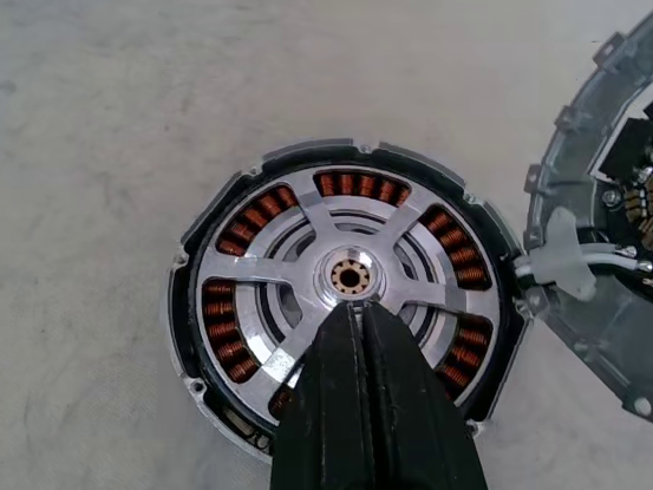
| direct distance the spot at (635, 459)–the spoked rotor at (347, 275) | 9.5 cm |
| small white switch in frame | No |
